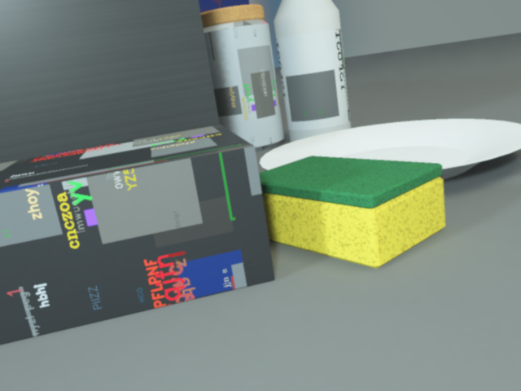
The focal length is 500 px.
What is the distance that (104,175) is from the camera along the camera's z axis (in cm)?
19.1

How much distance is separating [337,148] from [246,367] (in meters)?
0.304

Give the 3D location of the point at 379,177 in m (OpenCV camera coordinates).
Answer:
(0.054, -0.008, 0.227)

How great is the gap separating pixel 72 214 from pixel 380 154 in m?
0.282

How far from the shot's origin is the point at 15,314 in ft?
0.639

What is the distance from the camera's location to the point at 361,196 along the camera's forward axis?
20.6 centimetres

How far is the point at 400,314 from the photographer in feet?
0.572

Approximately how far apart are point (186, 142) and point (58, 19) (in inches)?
6.45

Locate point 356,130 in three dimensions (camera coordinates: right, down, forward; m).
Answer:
(0.090, -0.060, 0.464)

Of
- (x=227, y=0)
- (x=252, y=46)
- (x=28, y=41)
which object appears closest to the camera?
(x=28, y=41)

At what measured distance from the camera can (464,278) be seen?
19.3 centimetres

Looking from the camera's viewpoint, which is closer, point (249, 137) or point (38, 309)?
point (38, 309)

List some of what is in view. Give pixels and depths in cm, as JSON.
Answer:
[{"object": "plate", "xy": [409, 143], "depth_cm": 42.8}, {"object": "jar", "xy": [243, 73], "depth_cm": 50.7}]

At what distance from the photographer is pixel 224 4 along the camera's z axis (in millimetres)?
5295

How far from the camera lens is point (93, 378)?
16.5 centimetres

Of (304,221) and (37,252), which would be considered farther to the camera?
(304,221)

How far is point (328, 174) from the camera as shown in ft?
0.812

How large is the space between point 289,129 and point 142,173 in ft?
1.219
